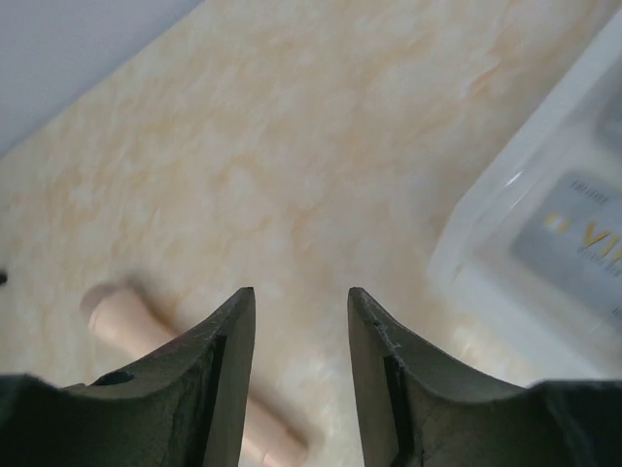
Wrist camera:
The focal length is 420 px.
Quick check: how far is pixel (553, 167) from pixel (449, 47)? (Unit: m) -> About 0.10 metres
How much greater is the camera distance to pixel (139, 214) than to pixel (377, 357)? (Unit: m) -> About 0.31 metres
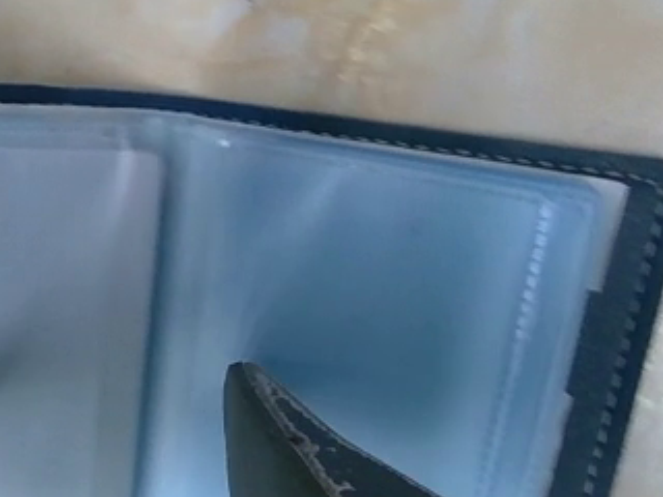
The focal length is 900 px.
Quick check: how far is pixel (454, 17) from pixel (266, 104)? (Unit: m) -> About 0.03 metres
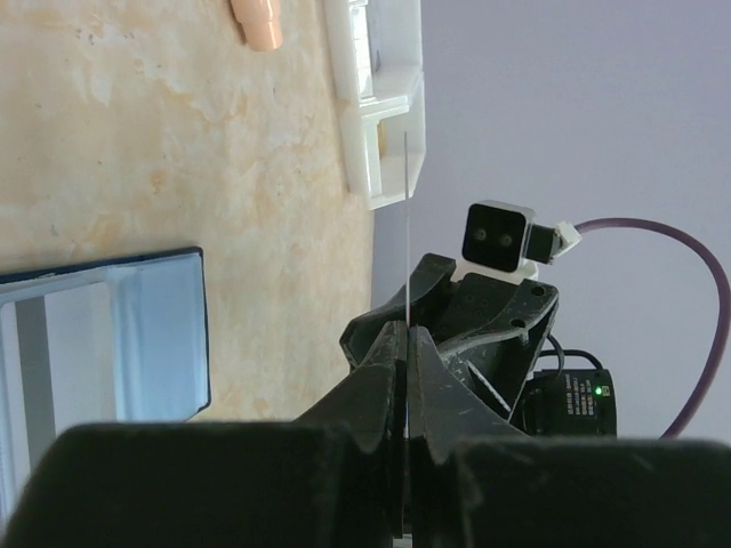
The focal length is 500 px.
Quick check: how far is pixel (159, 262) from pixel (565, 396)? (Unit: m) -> About 0.26 metres
